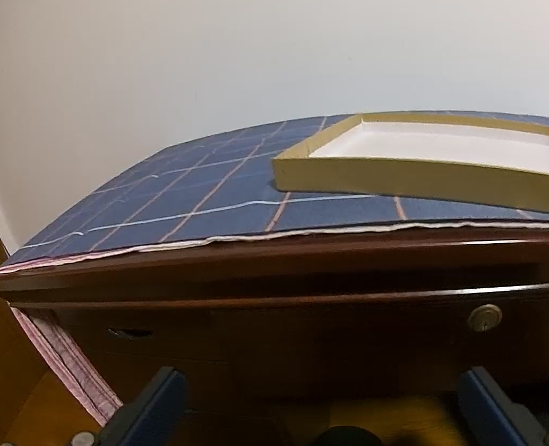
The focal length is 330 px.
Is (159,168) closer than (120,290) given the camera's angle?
No

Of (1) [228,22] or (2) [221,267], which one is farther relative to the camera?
(1) [228,22]

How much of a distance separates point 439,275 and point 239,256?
13.5 centimetres

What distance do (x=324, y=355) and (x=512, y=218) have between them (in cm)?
18.5

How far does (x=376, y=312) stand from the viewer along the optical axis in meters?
0.225

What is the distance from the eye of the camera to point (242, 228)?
9.46 inches

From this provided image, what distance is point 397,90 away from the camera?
618 mm

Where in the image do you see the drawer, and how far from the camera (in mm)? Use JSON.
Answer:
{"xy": [385, 334], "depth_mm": 235}

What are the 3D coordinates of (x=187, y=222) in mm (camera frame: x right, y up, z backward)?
(-75, 2, -280)

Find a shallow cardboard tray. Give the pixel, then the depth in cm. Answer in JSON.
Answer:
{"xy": [438, 173], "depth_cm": 21.3}

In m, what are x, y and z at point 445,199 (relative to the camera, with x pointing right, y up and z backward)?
(0.123, 0.020, -0.219)

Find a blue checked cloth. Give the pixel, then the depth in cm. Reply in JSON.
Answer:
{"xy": [202, 195], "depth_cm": 34.3}

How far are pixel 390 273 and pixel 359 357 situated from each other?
9.3cm

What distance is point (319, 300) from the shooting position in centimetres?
22.8

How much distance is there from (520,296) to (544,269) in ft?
0.095

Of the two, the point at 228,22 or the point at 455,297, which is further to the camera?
the point at 228,22

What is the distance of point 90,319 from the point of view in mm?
362

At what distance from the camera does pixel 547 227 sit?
167 millimetres

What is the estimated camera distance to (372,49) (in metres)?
0.592

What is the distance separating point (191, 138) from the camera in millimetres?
782
